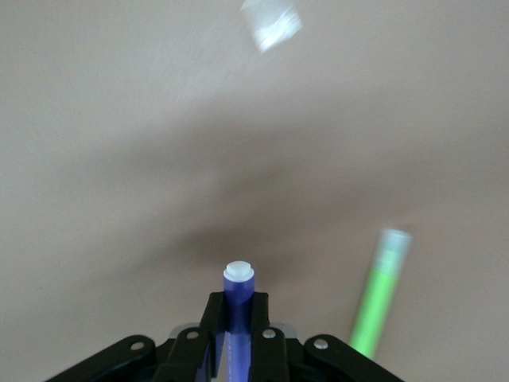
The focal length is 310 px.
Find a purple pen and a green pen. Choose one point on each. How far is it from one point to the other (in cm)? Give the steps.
Purple pen: pixel (239, 274), depth ~ 14.6 cm
Green pen: pixel (394, 242), depth ~ 23.6 cm
Difference in the image plane ~ 11.4 cm
Depth difference = 23.6 - 14.6 = 9.0 cm
Total distance = sqrt(difference in the image plane**2 + depth difference**2) = sqrt(11.4**2 + 9.0**2) = 14.5 cm
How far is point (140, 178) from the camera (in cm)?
20.9
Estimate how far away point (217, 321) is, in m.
0.134
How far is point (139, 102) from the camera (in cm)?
19.5
